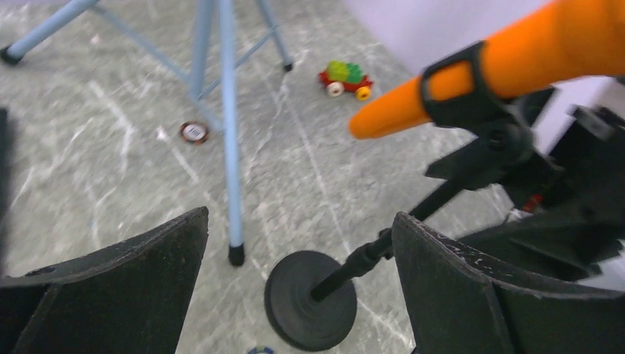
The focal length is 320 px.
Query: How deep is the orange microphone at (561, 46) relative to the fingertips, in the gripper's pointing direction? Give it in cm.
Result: Approx. 4.7 cm
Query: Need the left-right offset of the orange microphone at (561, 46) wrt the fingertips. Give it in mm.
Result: Right by 110 mm
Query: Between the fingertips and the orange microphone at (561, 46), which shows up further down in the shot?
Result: The fingertips
